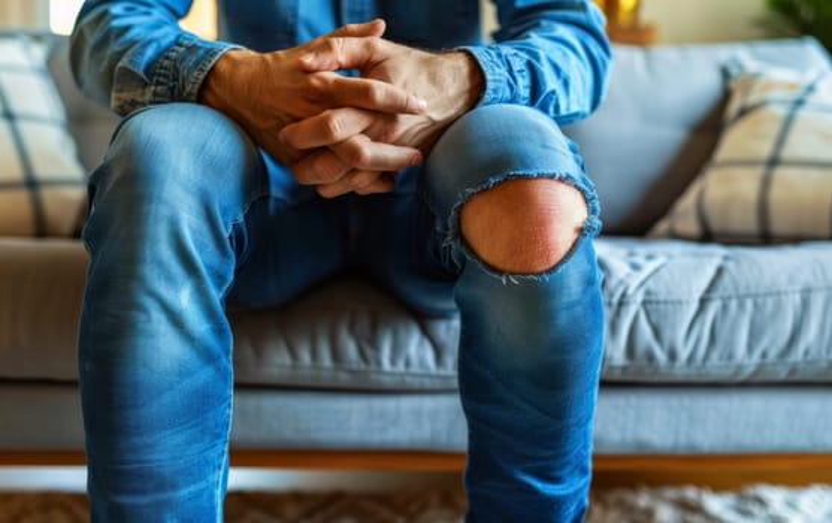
Give the depth of the shirt cuff at x=185, y=69 relative to the camera.
Around 1081 millimeters.
